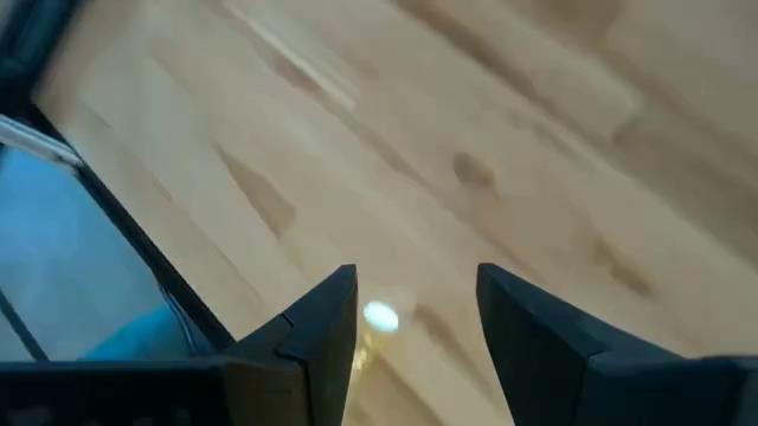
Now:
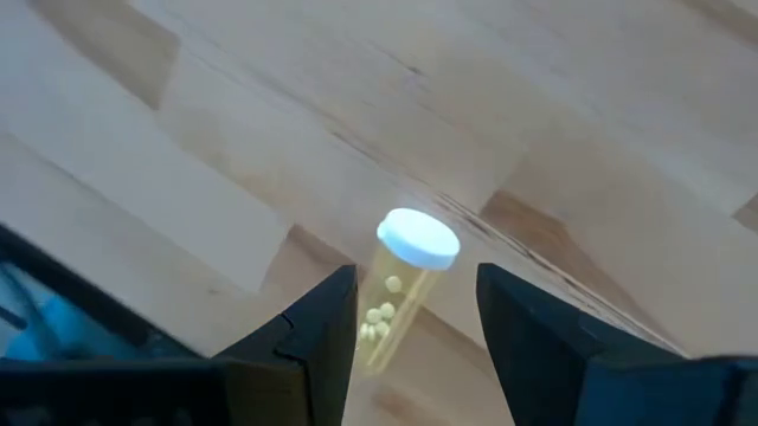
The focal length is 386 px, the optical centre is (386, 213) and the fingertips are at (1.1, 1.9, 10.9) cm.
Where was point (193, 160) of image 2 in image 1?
[289, 265]
